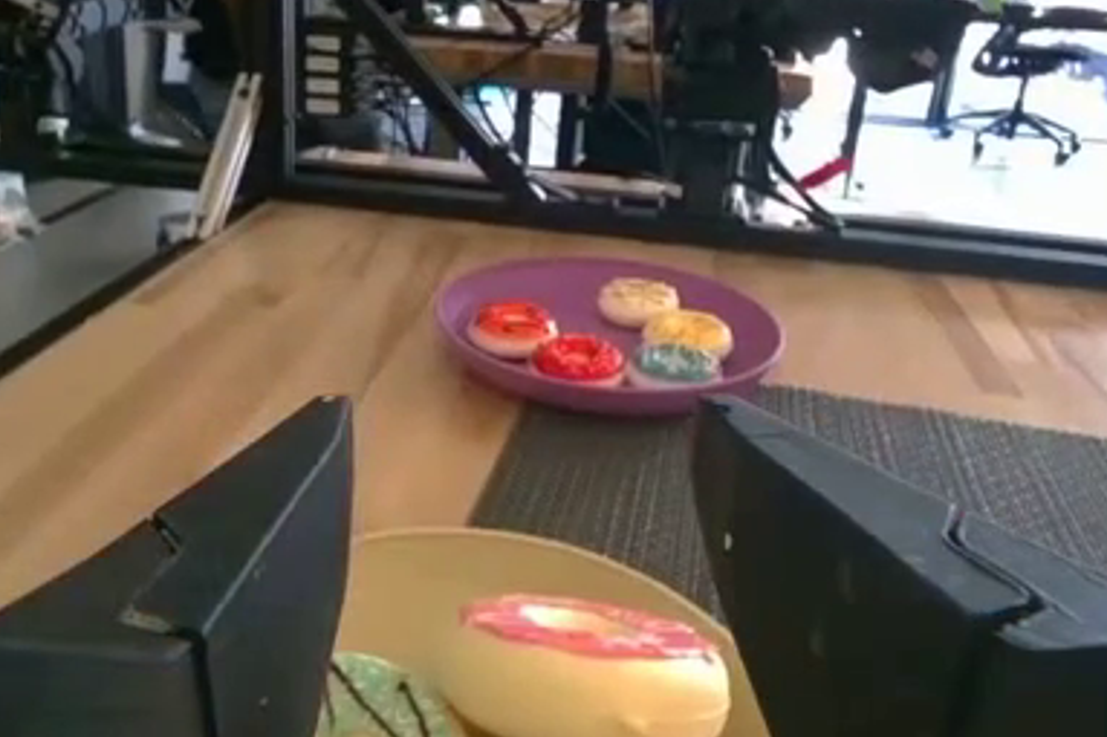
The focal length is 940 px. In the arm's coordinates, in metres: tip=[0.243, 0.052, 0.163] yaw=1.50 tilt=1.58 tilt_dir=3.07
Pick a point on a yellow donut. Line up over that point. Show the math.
Yellow donut: pixel (698, 330)
Spot straight below the gripper: below the image
Error right in the image ≈ 0.126 m
Error up in the image ≈ 0.389 m
Image right, in the arm's axes = (cos(yaw), sin(yaw)) = (cos(1.50), sin(1.50)) = (0.071, 0.997)
Image up, in the arm's axes = (-sin(yaw), cos(yaw)) = (-0.997, 0.071)
Move = error right · image right + error up · image up = 0.126 · (0.071, 0.997) + 0.389 · (-0.997, 0.071) = (-0.379, 0.153) m
Target = tip + move = (0.243, 0.052) + (-0.379, 0.153) = (-0.136, 0.205) m
Length of the move = √((-0.379)² + 0.153²) = 0.409 m
Lined up already (within 0.02 m)? 0.409 ≥ 0.02, so no
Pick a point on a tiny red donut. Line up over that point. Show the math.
Tiny red donut: pixel (576, 359)
Spot straight below the gripper: below the image
Error right in the image ≈ 0.052 m
Error up in the image ≈ 0.345 m
Image right, in the arm's axes = (cos(yaw), sin(yaw)) = (cos(1.50), sin(1.50)) = (0.071, 0.997)
Image up, in the arm's axes = (-sin(yaw), cos(yaw)) = (-0.997, 0.071)
Move = error right · image right + error up · image up = 0.052 · (0.071, 0.997) + 0.345 · (-0.997, 0.071) = (-0.340, 0.076) m
Target = tip + move = (0.243, 0.052) + (-0.340, 0.076) = (-0.097, 0.128) m
Length of the move = √((-0.340)² + 0.076²) = 0.348 m
Lined up already (within 0.02 m)? 0.348 ≥ 0.02, so no
